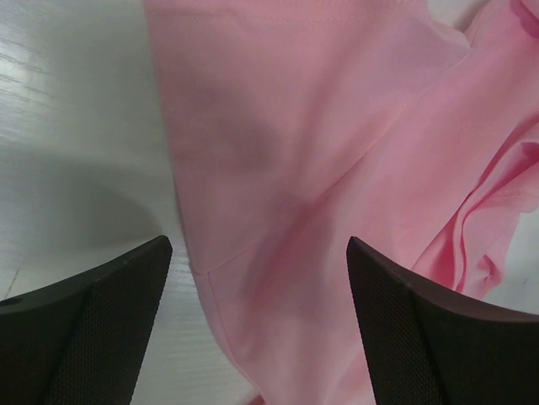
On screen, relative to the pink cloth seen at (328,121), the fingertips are lower.
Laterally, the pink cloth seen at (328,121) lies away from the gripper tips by 0.036 metres to the right.
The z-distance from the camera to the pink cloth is 0.172 metres.
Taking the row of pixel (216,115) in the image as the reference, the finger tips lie below it.
